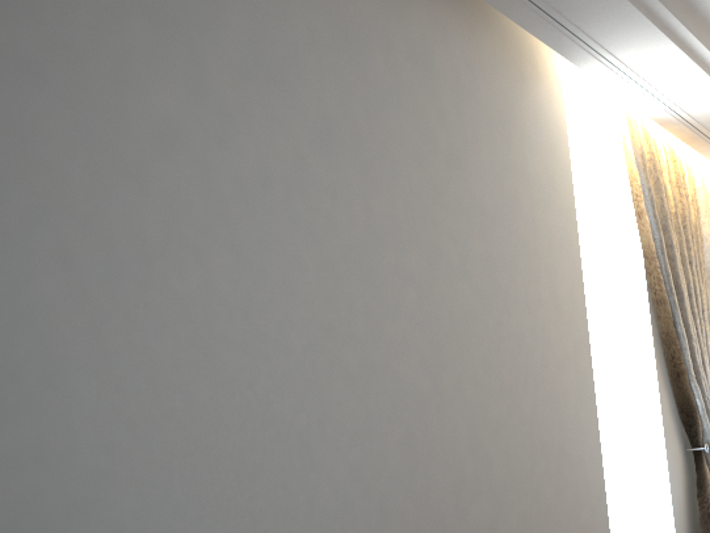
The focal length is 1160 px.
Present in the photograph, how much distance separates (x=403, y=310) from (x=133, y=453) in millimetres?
2063

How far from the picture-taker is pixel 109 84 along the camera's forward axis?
426 centimetres

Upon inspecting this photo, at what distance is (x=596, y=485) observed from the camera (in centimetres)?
761

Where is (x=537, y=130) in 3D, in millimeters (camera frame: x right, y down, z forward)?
(1218, -906, 7715)

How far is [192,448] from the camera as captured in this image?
4322 millimetres

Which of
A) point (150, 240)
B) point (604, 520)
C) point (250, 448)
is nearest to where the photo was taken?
point (150, 240)

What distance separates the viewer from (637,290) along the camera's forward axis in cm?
920

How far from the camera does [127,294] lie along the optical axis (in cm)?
417

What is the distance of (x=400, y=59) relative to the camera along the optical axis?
622cm

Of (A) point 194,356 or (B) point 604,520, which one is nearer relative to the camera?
(A) point 194,356

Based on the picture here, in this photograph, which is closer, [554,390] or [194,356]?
[194,356]

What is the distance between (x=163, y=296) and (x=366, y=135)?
1.81 metres

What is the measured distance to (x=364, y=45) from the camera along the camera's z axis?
5.90m

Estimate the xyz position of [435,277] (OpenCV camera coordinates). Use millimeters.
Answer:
(425, 59, 6149)

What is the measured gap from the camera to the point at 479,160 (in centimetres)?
686

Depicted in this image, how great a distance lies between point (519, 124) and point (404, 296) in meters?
2.10

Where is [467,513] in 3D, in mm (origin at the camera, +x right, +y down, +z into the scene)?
(589, 1288, 6043)

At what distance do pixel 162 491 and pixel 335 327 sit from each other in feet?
4.47

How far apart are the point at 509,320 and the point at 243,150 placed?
254cm

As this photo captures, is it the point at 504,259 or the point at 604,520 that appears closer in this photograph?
the point at 504,259

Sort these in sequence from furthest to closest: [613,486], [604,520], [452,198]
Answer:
[613,486] > [604,520] > [452,198]

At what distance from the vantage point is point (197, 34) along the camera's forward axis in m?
4.75

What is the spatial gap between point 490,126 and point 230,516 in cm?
344
